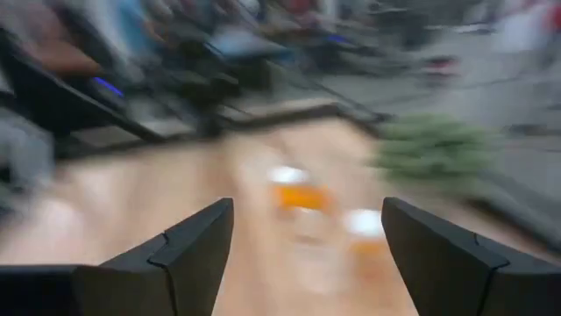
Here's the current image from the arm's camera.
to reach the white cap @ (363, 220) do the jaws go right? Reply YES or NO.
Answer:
YES
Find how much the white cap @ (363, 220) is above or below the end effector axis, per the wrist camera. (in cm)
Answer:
11.8 centimeters down
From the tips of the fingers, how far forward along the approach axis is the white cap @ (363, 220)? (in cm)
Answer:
17.6 centimeters
